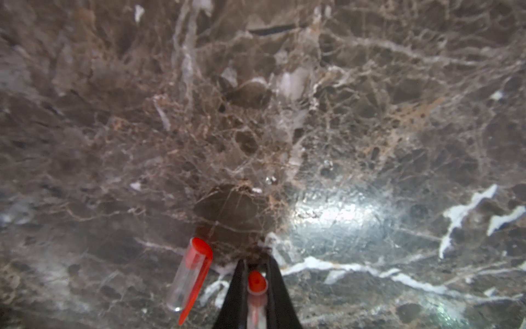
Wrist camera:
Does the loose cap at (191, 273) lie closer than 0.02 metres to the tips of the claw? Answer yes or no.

no

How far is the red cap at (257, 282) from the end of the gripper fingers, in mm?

7 millimetres

